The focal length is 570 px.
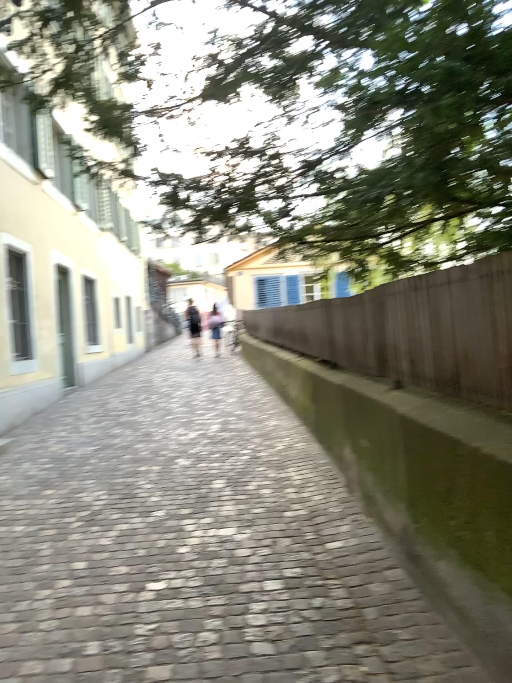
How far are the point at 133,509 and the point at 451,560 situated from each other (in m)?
2.30

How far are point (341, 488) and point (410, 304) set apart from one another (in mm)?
1755

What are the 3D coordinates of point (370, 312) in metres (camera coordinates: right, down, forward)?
(0.77, -0.18, 3.85)

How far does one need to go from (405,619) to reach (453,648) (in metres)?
0.26

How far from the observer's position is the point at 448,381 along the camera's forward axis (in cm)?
269

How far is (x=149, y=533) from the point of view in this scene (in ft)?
11.6

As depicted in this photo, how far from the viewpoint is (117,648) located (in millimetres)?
2395

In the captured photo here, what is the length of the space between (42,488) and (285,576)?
2.36m

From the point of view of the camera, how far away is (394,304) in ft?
10.9

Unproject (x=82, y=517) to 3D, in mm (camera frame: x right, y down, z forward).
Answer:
(-1168, 1192, 3818)

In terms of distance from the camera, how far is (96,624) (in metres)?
2.58

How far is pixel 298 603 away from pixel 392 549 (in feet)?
2.31

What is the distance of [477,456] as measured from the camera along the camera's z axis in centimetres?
214

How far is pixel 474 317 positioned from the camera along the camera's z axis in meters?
2.32

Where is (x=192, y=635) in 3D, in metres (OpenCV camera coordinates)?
(-0.28, 1.28, 2.47)

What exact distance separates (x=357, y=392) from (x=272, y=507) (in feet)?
3.27

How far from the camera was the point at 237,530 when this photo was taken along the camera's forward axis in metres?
3.56

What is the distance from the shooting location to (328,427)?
4980mm
